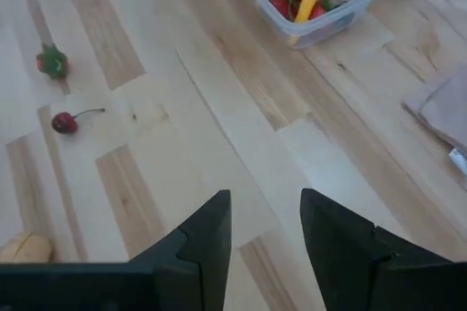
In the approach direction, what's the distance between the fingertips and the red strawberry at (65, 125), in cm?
20.5
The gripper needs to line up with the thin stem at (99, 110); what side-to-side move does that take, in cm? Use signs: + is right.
-17.1
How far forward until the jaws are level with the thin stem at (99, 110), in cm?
23.3
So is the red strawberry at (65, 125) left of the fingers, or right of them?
left
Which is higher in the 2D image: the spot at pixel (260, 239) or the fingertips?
the fingertips
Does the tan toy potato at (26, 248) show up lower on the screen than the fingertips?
yes
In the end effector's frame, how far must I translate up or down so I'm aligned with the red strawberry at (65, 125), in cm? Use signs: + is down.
3.0
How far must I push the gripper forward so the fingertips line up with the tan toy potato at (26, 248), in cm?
10.5
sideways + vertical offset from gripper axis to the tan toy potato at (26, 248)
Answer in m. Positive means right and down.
[-0.190, 0.109]
